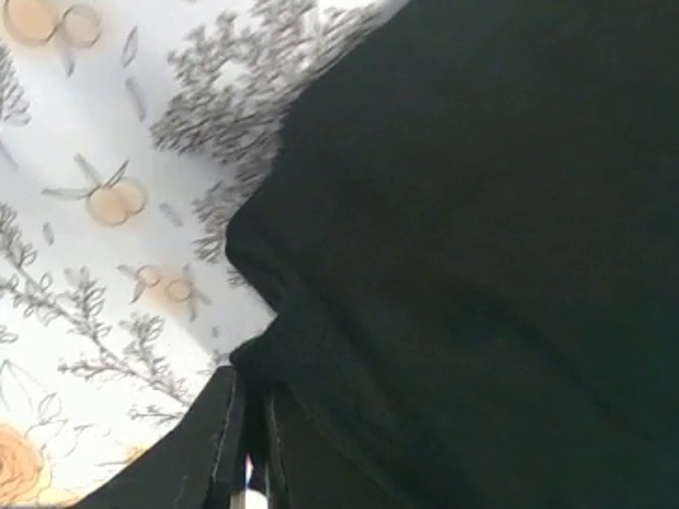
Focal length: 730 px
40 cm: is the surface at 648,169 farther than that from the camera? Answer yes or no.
no
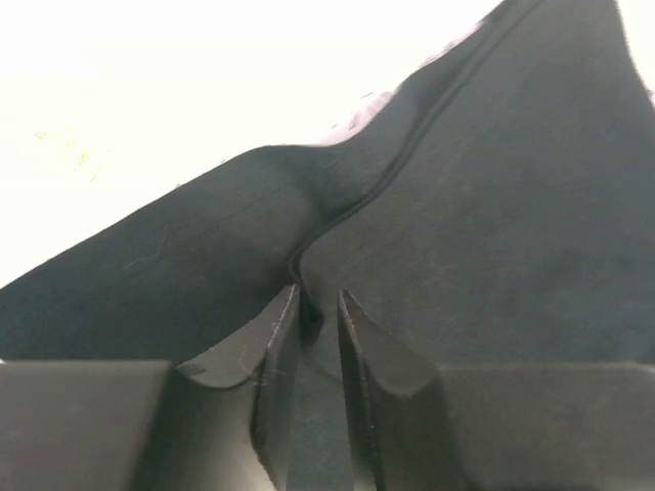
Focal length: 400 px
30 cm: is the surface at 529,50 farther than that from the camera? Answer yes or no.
no
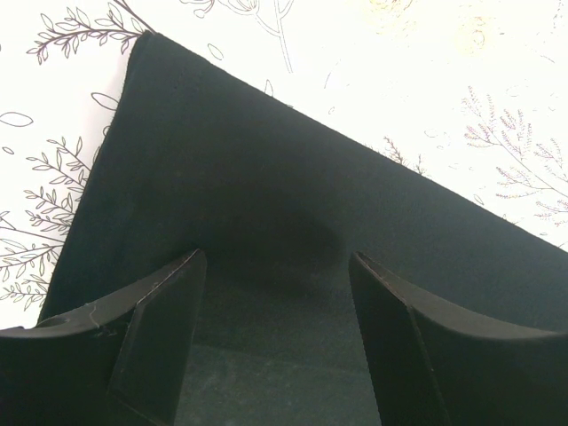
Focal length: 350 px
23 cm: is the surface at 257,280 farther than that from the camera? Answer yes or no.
no
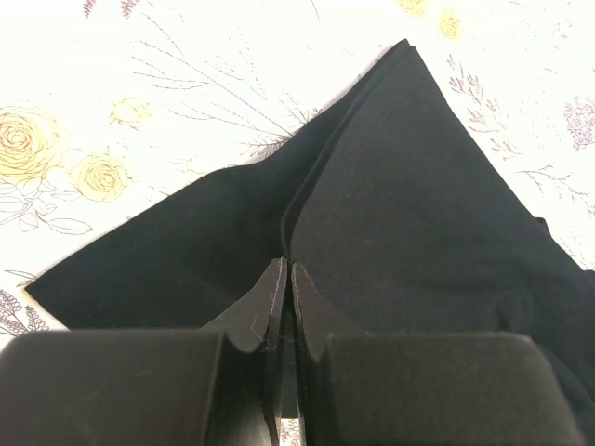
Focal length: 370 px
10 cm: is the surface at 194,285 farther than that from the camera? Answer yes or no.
yes
